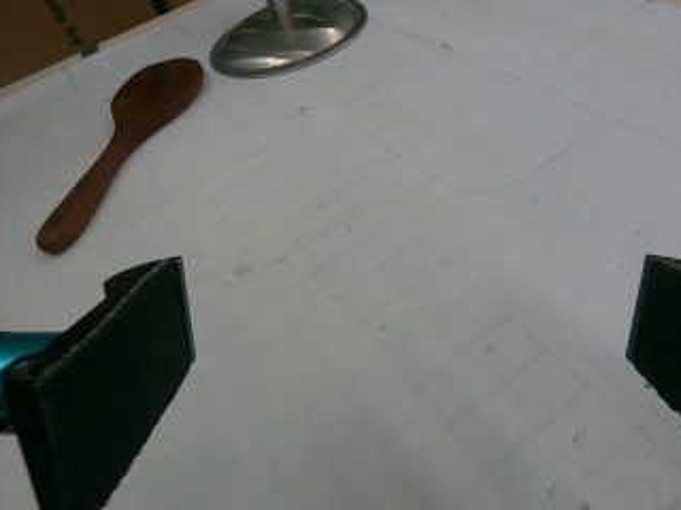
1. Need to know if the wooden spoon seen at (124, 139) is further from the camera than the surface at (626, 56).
Yep.
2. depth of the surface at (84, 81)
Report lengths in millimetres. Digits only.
467
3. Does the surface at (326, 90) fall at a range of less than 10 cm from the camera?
Nope.
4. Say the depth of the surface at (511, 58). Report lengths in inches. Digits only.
12.2
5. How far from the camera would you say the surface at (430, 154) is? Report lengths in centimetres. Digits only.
26.4
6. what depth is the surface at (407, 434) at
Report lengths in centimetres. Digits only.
16.5
